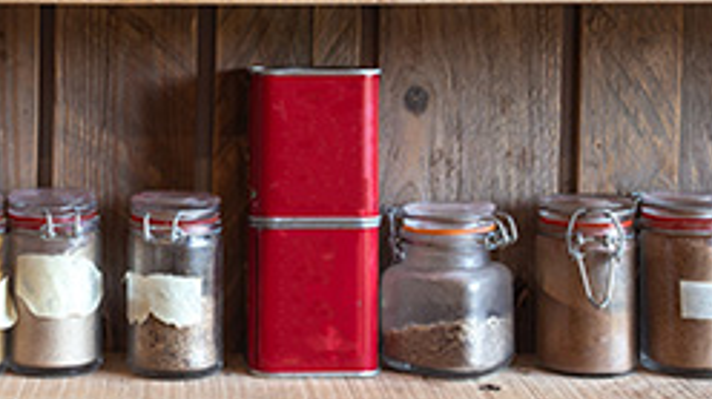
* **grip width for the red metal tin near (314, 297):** 0.08 meters.
